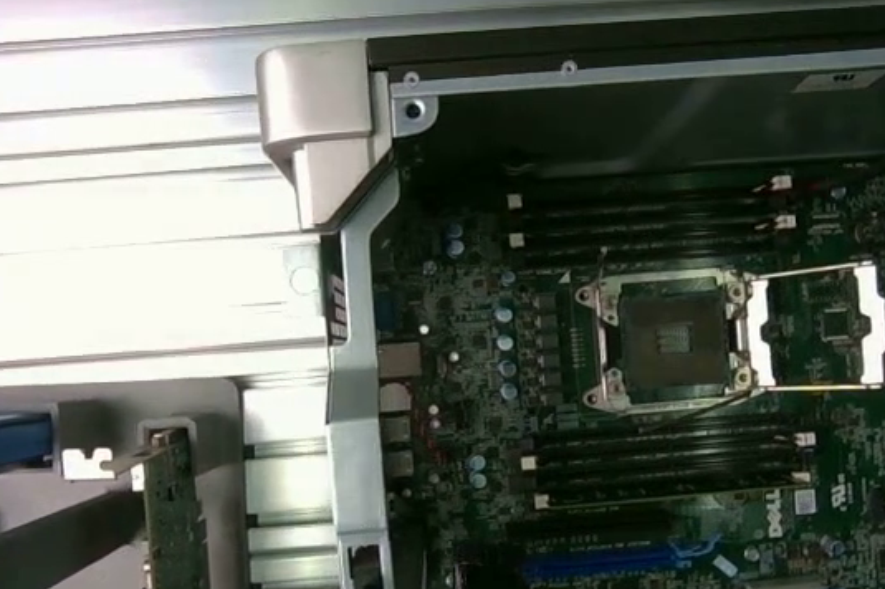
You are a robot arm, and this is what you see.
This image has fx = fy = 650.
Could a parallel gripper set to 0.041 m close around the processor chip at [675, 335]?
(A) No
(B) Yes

A

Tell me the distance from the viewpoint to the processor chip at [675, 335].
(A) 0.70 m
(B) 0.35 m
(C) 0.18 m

B

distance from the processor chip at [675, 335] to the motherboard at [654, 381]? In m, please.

0.03 m

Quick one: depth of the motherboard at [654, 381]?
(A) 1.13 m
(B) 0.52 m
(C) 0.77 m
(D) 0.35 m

D

